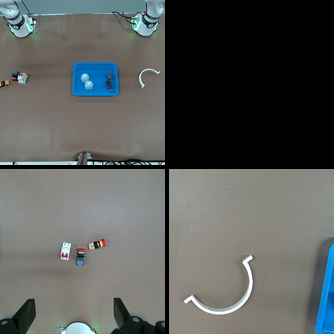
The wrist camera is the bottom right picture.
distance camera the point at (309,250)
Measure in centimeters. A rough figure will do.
approximately 65 cm
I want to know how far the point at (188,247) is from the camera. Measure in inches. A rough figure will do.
approximately 24 in
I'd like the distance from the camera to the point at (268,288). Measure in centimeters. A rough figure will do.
approximately 65 cm
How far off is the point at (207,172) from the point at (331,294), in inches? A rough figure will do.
approximately 16 in
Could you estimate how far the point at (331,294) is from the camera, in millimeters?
approximately 661 mm
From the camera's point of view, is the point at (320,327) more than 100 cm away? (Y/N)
N
